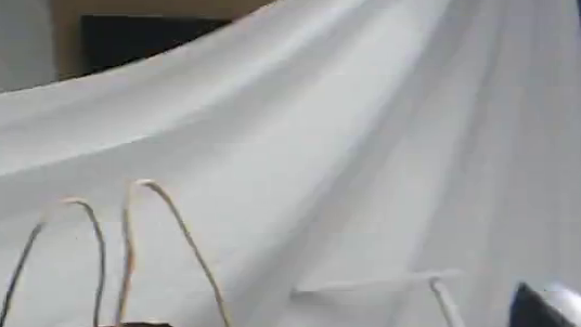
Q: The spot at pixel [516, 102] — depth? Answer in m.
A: 2.020 m.
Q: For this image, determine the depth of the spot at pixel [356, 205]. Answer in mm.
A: 1761 mm.
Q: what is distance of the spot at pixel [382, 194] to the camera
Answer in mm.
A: 1804 mm.
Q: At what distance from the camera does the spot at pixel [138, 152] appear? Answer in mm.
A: 1436 mm.
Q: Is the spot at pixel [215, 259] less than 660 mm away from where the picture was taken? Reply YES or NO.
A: NO.
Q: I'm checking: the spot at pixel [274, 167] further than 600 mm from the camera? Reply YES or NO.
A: YES.
